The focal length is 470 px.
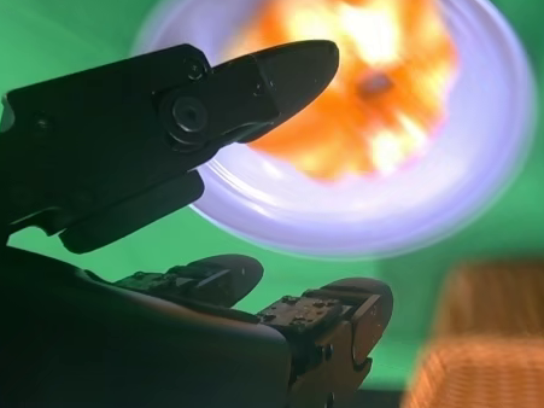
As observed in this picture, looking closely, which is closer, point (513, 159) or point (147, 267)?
point (513, 159)

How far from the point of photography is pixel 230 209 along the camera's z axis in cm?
31.0

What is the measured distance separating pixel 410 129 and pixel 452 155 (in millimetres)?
31

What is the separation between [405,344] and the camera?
0.450 m

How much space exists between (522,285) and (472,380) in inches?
5.65

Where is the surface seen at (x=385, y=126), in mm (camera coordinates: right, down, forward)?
(62, -42, 255)

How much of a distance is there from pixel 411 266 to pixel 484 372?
0.140m

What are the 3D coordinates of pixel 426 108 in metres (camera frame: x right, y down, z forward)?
(0.081, -0.050, 0.243)

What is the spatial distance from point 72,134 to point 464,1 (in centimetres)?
19.0

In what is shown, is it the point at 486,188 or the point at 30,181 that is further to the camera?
the point at 486,188

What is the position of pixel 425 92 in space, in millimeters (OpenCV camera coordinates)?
(78, -56, 236)

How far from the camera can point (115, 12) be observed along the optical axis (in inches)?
9.10

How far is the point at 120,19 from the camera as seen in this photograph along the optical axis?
23.3 cm

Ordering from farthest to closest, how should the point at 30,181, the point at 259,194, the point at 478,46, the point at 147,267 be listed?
the point at 147,267 → the point at 259,194 → the point at 478,46 → the point at 30,181

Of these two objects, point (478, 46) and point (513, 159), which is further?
point (513, 159)

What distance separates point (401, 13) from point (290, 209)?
0.142 metres

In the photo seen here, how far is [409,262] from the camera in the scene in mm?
353

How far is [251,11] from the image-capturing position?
222 mm

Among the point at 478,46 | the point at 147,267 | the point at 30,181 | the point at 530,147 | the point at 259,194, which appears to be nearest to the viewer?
the point at 30,181

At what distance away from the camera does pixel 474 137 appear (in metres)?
0.252

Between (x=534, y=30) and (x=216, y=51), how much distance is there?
0.494ft

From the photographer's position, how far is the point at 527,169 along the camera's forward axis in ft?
0.897

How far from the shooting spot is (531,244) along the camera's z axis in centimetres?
32.3
